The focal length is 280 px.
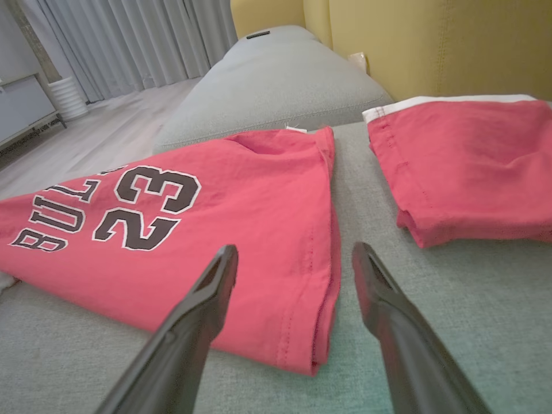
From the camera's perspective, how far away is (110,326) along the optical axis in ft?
0.597

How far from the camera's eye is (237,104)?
66.7 cm

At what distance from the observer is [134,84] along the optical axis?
3.614 metres

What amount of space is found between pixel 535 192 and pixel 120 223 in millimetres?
319

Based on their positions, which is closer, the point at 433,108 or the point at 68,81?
the point at 433,108

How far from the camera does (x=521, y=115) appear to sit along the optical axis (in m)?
0.223

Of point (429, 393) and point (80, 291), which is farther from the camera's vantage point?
point (80, 291)

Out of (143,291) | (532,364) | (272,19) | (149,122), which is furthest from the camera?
(272,19)

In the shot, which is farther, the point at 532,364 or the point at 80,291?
the point at 80,291

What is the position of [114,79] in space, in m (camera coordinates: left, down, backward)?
(1.933, -1.532, -3.581)

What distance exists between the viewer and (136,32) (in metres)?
3.315

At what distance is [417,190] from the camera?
186mm

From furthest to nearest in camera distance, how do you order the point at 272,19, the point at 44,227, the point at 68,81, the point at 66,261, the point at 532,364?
1. the point at 68,81
2. the point at 272,19
3. the point at 44,227
4. the point at 66,261
5. the point at 532,364

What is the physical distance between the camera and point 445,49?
48.7cm

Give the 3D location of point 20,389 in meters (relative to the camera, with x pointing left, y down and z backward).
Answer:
(0.153, 0.109, -0.161)

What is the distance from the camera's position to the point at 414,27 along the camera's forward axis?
20.99 inches

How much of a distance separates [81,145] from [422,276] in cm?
254.4

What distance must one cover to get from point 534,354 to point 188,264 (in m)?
0.206

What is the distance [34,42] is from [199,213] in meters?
3.817

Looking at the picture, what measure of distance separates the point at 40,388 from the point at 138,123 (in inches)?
96.21

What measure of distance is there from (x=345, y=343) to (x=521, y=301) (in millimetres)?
98

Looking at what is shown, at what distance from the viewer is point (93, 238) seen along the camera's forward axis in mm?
256

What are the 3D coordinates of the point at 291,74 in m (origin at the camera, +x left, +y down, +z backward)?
(-0.043, -0.354, -0.786)
